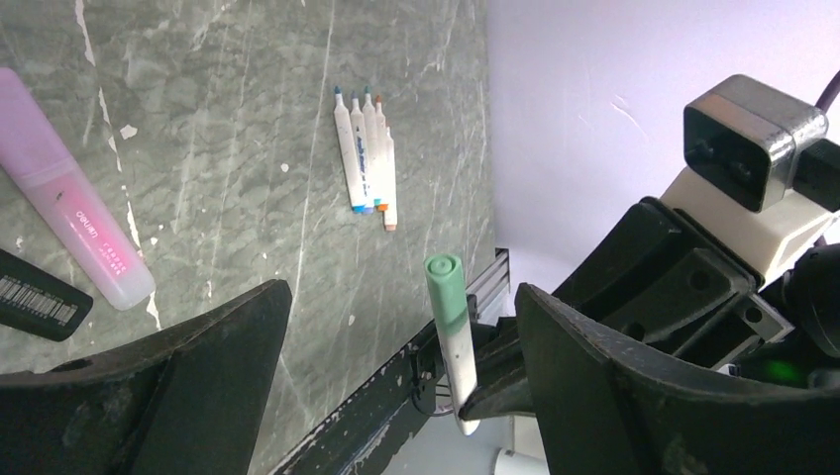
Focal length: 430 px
Q: For the next grasp on the pink highlighter seen at (39,163), shift left or shift right?
A: Left.
Q: What advance is still needed to bring the fingertips level with the pink highlighter seen at (39,163)? No need to be exact.
A: Approx. 56 mm.
